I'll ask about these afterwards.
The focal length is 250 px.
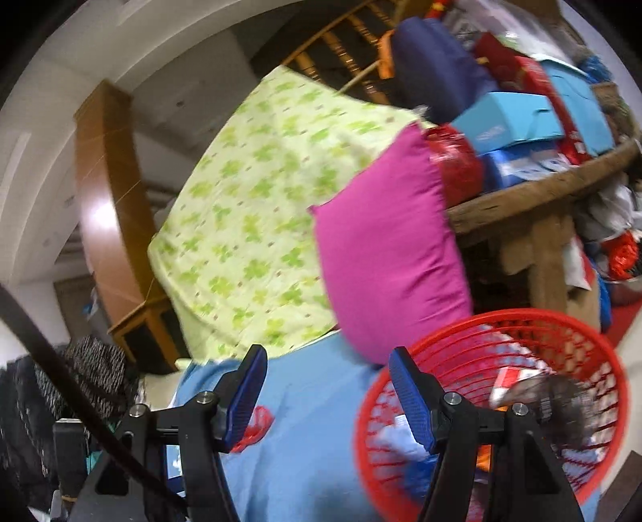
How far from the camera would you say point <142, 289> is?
40.3 inches.
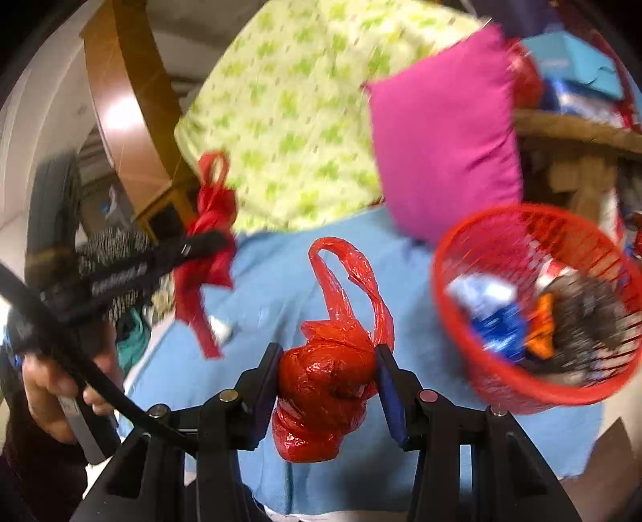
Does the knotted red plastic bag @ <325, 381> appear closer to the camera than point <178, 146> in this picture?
Yes.
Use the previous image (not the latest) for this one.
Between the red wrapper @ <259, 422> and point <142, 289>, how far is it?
40.7 inches.
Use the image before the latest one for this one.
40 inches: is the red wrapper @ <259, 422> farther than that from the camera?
No.
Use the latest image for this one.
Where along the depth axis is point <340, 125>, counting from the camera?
35.2 inches.
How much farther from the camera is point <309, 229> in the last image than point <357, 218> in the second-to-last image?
20.1 inches.
